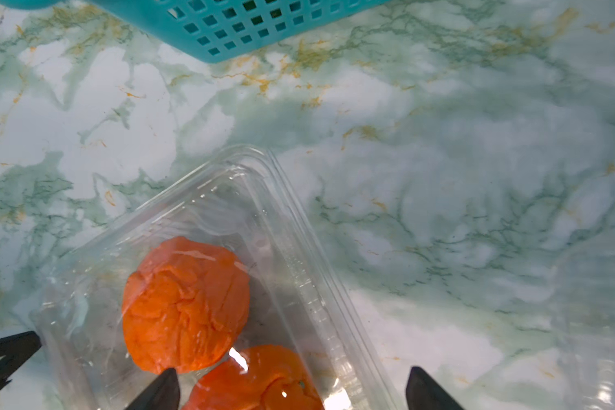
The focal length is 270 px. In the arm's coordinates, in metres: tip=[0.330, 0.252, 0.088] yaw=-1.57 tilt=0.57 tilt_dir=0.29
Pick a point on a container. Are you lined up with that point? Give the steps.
Container: at (251, 165)
Where the gripper would land: (308, 324)
Offset right in the image ≈ -0.037 m
Offset up in the image ≈ 0.096 m
Image right, in the arm's axes = (cos(yaw), sin(yaw)) = (cos(-1.57), sin(-1.57)) = (0.001, -1.000)
Image up, in the arm's axes = (-sin(yaw), cos(yaw)) = (1.000, 0.001)
Move = offset right × image right + offset up × image up = -0.037 × (0.001, -1.000) + 0.096 × (1.000, 0.001) = (0.096, 0.037) m
Target = tip + move = (0.330, 0.252) + (0.096, 0.037) = (0.426, 0.289) m
Distance to move = √(0.096² + 0.037²) = 0.103 m
Lined up (within 0.02 m)? 0.103 ≥ 0.02, so no
